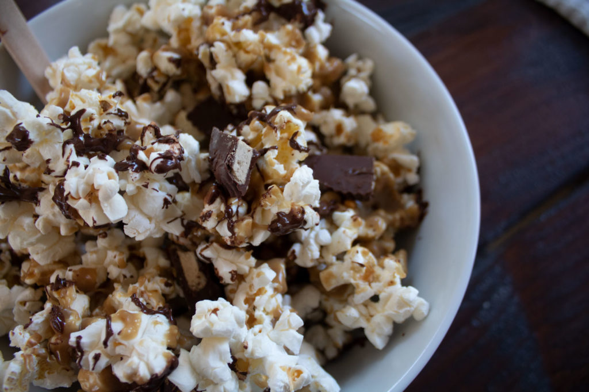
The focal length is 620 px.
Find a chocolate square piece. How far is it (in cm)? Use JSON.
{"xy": [231, 162], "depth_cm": 20.7}
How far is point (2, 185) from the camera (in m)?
0.212
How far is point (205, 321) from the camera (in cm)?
19.6
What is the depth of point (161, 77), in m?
0.251
